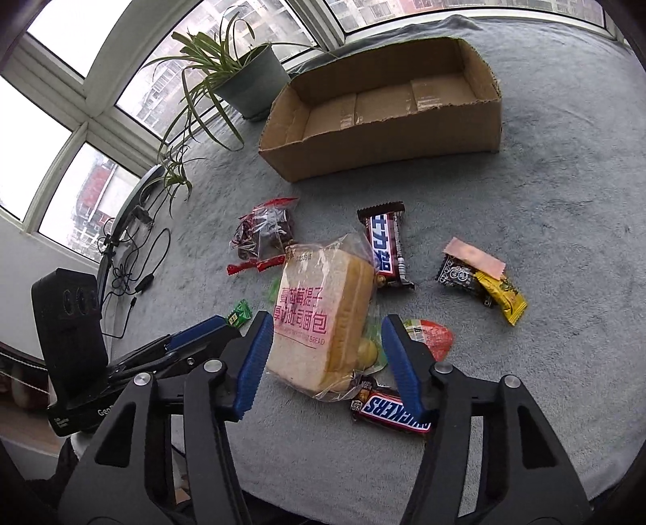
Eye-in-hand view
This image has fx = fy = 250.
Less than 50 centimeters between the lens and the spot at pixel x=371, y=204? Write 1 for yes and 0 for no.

1

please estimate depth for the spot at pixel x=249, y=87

35.0 centimeters.

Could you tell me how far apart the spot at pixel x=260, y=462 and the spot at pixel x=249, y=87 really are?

53.6 centimeters.

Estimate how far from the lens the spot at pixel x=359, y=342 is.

16.6 centimeters.

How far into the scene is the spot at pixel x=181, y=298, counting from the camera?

33.6 centimeters.

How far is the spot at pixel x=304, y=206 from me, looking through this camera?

27.5 centimeters.

